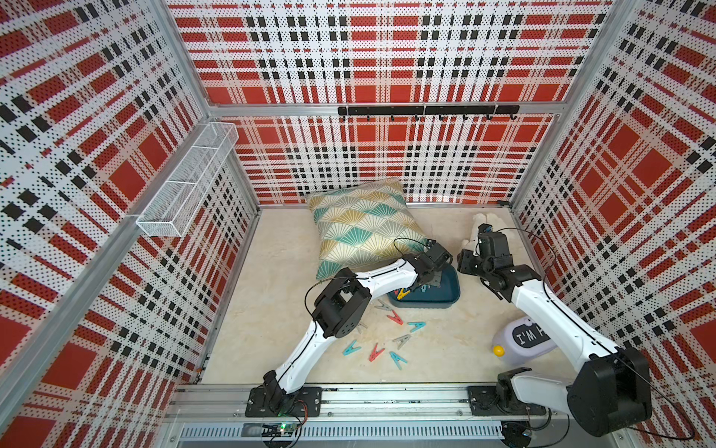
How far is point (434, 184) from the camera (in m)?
1.229
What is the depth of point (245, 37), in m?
0.772
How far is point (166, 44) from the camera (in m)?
0.754
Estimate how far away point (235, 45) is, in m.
0.787
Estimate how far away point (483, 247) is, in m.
0.664
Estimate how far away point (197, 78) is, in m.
0.837
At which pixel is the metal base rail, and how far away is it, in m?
(356, 417), 0.740 m
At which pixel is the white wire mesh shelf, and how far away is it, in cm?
(173, 209), 70.6 cm
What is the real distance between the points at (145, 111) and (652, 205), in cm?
126.4
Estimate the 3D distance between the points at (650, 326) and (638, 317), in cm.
3.2
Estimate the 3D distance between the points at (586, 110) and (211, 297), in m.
1.386
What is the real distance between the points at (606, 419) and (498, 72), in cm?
88.9
